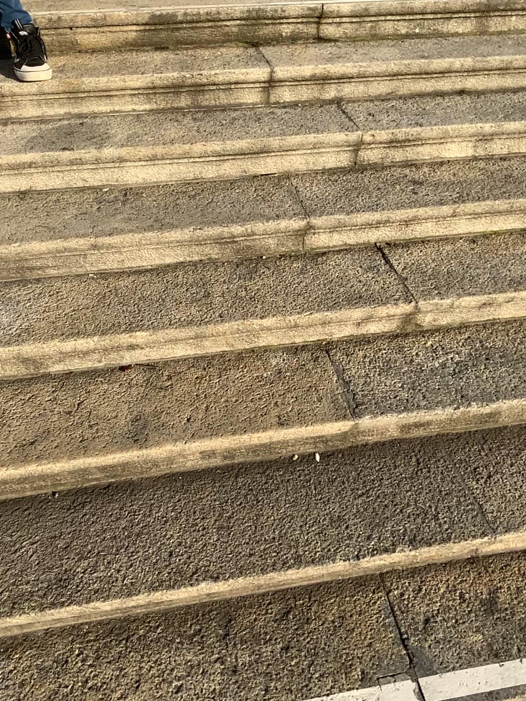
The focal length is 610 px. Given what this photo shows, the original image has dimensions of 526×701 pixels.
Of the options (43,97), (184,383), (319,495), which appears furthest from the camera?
(43,97)

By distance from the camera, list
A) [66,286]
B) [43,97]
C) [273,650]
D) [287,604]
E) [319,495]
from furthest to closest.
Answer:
1. [43,97]
2. [66,286]
3. [319,495]
4. [287,604]
5. [273,650]

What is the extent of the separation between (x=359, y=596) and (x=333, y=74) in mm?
1761

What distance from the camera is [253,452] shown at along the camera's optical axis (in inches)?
62.7

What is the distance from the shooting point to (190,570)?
1.38m

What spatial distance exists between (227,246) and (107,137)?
598 mm

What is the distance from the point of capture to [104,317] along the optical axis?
1.71m

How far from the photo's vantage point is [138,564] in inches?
55.0

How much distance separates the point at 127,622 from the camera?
1.43 metres

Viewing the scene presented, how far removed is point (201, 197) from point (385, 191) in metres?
0.61

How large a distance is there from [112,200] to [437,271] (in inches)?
41.5

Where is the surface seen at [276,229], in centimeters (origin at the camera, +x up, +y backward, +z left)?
(38, -188, -4)

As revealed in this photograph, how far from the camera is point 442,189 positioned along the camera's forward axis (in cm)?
203

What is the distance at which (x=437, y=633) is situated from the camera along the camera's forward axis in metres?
1.40

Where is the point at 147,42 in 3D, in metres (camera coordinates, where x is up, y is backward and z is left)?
(1.18, -2.32, 0.44)

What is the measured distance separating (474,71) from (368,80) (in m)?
0.43

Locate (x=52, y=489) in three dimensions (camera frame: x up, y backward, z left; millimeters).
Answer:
(-362, -1577, 545)

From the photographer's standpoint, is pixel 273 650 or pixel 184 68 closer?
pixel 273 650

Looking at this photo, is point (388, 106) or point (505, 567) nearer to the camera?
point (505, 567)

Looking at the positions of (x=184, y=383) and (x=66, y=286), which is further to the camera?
(x=66, y=286)

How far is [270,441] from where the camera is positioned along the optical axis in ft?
5.14

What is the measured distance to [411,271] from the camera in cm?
188

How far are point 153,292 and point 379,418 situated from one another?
2.47 ft
